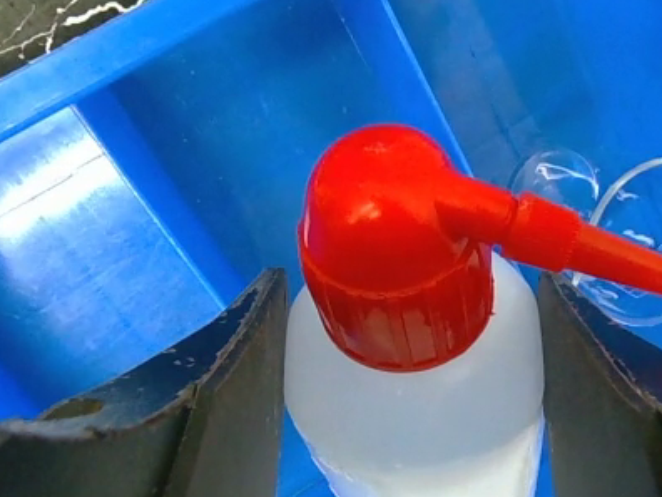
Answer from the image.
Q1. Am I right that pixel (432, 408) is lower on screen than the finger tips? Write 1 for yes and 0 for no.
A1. 1.

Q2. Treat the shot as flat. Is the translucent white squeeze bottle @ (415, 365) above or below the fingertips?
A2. The translucent white squeeze bottle @ (415, 365) appears below the fingertips in the shot.

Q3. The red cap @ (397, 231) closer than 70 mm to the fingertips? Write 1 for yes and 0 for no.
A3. 1

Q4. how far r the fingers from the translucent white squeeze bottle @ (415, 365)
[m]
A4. The fingertips are 0.03 m from the translucent white squeeze bottle @ (415, 365).

